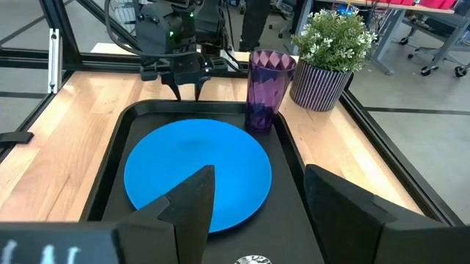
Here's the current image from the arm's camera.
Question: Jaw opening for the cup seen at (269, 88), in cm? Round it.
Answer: 7 cm

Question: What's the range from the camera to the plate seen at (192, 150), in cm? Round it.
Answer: 44 cm

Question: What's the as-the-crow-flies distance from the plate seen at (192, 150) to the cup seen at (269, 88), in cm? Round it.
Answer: 18 cm

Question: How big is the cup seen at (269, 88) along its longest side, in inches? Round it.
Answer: 6 in

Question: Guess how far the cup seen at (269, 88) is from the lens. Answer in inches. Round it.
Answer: 17 in

